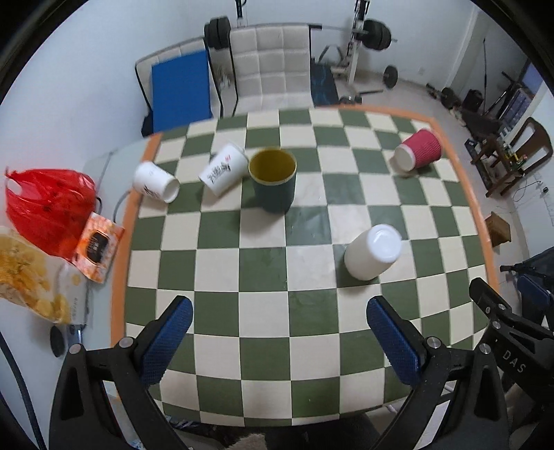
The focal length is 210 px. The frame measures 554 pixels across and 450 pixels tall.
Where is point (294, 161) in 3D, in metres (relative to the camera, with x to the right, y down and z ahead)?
(0.025, -0.112, 0.313)

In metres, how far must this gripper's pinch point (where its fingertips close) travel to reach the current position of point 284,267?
0.242

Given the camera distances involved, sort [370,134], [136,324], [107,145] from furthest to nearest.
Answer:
1. [107,145]
2. [370,134]
3. [136,324]

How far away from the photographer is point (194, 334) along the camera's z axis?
0.331 m

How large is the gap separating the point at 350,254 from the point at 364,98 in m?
2.096

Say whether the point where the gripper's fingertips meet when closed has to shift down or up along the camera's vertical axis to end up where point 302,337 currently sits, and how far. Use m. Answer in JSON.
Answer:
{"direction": "down", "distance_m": 0.137}

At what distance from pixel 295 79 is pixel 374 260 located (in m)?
1.118

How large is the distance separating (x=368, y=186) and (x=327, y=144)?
141 millimetres

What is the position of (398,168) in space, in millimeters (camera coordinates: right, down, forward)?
(288, -159, 433)

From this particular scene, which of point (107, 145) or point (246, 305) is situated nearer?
point (246, 305)

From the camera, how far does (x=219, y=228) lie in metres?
0.404

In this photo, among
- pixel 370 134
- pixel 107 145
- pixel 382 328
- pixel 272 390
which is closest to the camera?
pixel 382 328

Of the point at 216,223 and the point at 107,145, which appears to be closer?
the point at 216,223

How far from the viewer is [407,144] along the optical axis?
0.382 m

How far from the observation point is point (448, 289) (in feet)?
1.078

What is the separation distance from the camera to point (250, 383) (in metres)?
0.297

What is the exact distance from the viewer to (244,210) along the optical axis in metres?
0.415

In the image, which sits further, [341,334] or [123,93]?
[123,93]

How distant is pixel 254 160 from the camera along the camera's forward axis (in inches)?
12.82

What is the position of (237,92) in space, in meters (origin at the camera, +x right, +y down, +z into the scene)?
(-0.232, -0.804, 0.984)

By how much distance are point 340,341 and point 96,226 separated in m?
0.553

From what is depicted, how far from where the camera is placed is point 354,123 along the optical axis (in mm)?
488

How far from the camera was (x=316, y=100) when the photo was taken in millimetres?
1376

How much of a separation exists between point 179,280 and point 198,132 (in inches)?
15.32

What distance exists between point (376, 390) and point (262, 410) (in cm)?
20.5

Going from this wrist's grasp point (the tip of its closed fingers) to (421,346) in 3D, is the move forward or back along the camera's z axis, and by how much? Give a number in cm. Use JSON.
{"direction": "back", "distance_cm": 6.8}

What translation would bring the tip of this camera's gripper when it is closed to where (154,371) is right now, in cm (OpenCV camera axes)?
(-5.1, 2.2, -6.7)
